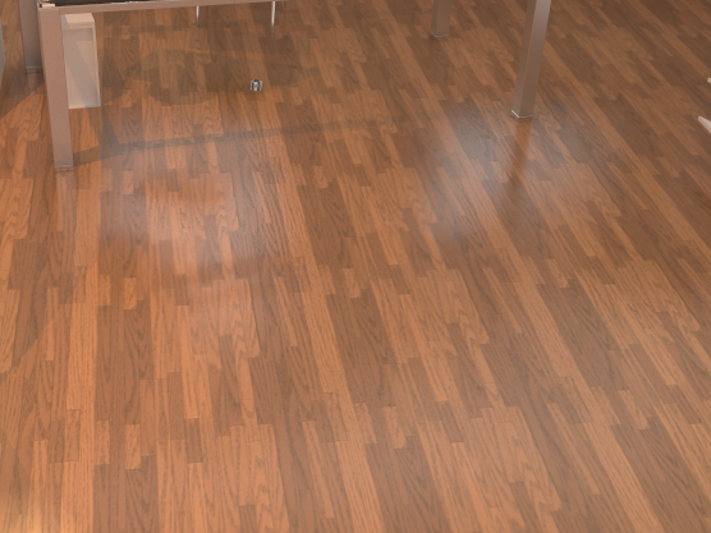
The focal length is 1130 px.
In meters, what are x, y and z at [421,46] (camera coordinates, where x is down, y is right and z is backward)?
(-1.18, 0.36, -6.11)

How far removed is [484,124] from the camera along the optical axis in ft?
17.6

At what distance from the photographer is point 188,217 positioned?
450cm

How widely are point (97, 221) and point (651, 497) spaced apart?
234 cm

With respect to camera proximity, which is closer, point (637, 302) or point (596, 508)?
point (596, 508)

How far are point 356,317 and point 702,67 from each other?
3.11 m

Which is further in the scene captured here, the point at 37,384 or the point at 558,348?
the point at 558,348

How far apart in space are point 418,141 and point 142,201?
4.35 feet

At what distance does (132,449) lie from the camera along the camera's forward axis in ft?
11.1

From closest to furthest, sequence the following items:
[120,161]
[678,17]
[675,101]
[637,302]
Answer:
[637,302], [120,161], [675,101], [678,17]

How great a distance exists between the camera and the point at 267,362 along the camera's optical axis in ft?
12.4

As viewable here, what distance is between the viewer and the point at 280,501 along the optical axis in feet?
10.6

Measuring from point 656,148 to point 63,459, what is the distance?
3.18m

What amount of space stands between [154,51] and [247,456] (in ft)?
9.96

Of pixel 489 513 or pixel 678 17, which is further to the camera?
pixel 678 17

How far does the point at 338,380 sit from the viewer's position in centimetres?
371

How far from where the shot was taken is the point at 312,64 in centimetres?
582

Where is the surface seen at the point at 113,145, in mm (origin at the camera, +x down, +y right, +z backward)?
(-527, -1052, -4964)

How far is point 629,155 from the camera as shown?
17.0 feet

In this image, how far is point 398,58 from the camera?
596 centimetres

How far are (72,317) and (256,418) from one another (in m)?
0.82

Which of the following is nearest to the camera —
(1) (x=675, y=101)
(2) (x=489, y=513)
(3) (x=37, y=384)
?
(2) (x=489, y=513)

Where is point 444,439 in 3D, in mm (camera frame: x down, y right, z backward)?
(535, 276, -3504)
